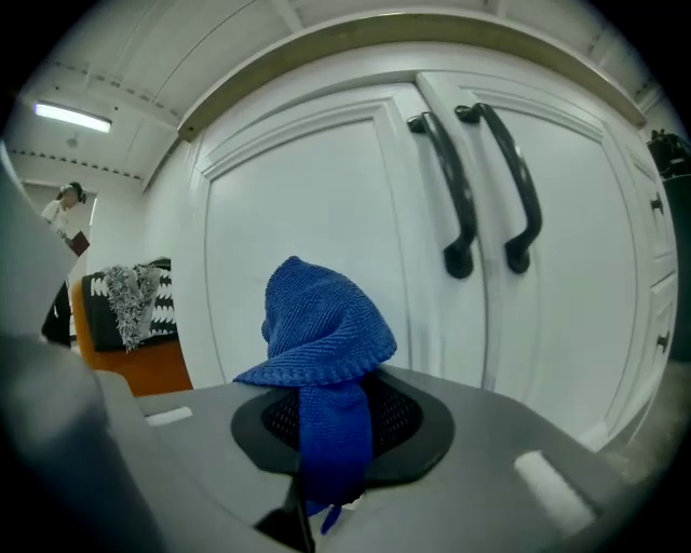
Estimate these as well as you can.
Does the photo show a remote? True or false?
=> false
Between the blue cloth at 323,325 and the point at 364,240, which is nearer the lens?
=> the blue cloth at 323,325
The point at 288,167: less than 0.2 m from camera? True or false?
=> true
